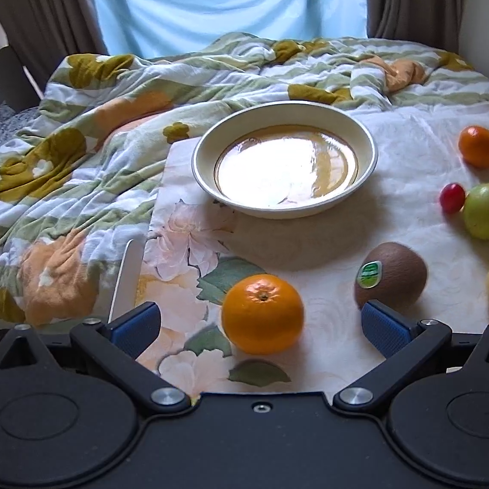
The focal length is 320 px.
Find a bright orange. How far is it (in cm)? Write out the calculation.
Location: (263, 314)
Opposite edges: (221, 314), (304, 314)
Size in pixels = 304 - 221 = 83 px
Actual size ≈ 5.5 cm
Distance from the camera = focal length · actual size / size in pixels = 320 · 5.5 / 83 = 21.2 cm
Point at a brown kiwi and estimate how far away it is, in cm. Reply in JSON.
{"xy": [390, 274], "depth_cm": 20.8}
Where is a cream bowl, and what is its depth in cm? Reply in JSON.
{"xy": [367, 147], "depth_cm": 32.0}
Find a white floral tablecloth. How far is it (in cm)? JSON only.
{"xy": [412, 138], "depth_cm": 36.4}
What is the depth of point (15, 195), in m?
0.656
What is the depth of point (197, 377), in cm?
21.5
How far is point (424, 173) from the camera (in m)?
0.323
